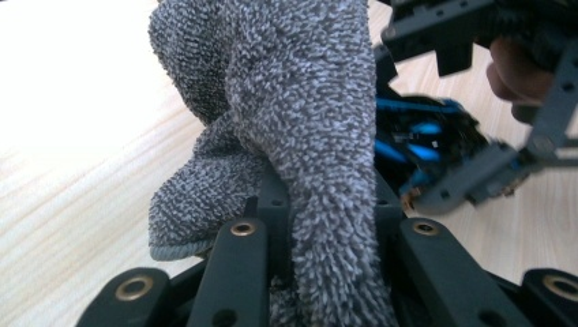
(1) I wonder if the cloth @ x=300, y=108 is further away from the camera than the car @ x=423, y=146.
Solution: no
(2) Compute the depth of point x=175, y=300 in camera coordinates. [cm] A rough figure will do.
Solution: about 6 cm
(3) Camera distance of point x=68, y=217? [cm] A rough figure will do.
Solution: about 17 cm
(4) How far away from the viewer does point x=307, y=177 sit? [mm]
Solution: about 65 mm
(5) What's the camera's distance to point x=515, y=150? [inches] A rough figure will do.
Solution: about 4 in
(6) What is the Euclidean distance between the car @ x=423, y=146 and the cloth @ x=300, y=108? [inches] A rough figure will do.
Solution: about 3 in
